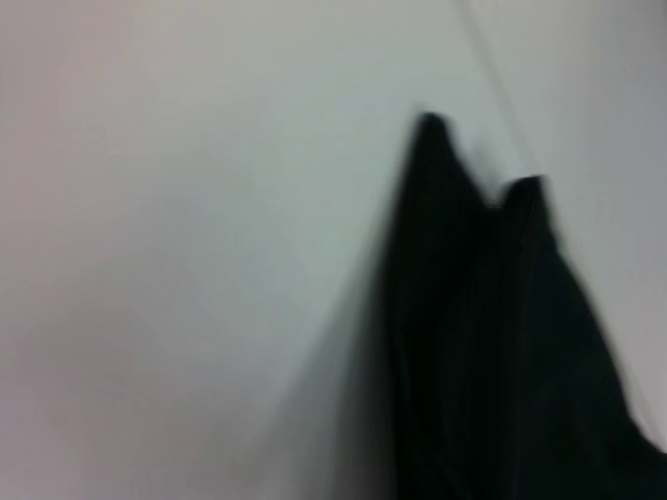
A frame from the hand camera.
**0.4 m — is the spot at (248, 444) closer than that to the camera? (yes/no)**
yes

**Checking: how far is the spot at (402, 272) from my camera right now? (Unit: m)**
0.235 m

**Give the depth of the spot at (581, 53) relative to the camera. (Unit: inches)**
18.2 in

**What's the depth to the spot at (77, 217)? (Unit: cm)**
14.7 cm

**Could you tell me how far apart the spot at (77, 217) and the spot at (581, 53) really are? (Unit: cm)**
42.0 cm

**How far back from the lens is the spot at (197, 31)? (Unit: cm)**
18.2 cm

